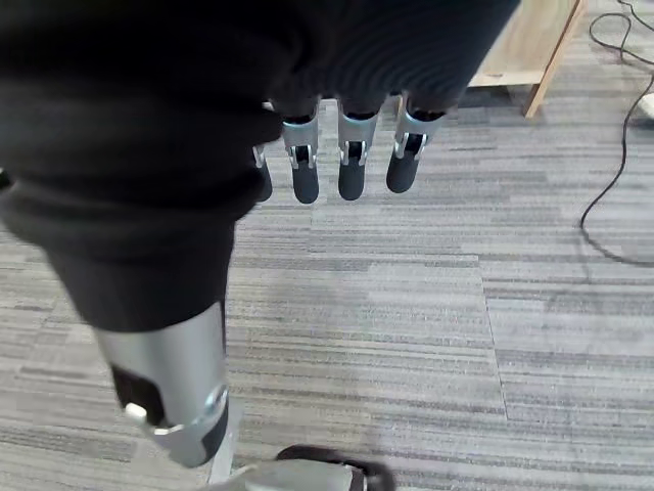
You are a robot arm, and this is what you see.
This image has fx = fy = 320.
The 3D distance between the surface at x=226, y=248 and the surface at x=113, y=283 comes to 20 millimetres.
The additional distance from the camera to the surface at x=611, y=199, beyond the surface at x=113, y=283, is 665 millimetres.
The 3D distance between the surface at x=642, y=70 and the surface at x=250, y=326 comes to 1373 millimetres.
Along the camera's viewing axis, the surface at x=642, y=70 is 960 millimetres out.
Depth comparison of the surface at x=551, y=442 and the surface at x=233, y=267: the farther is the surface at x=233, y=267.
